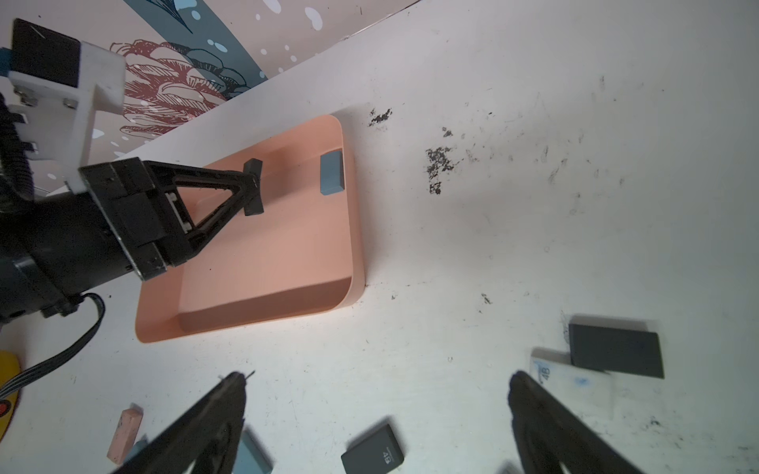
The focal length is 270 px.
**Question:** After a quarter turn to the right, which edge would the black eraser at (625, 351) be closer to, the bottom or top?
**Answer:** bottom

**Question:** With columns numbered from the left edge, is the column shift that would bring the black eraser to the centre positive or negative?
**Answer:** negative

**Question:** If the black eraser and the blue-grey block at (333, 178) were towed in a line straight toward the camera, would the blue-grey block at (333, 178) be in front?
**Answer:** no

**Question:** If the camera fired its flash, would the blue-grey block at (333, 178) catch less of that light than the black eraser?
**Answer:** yes

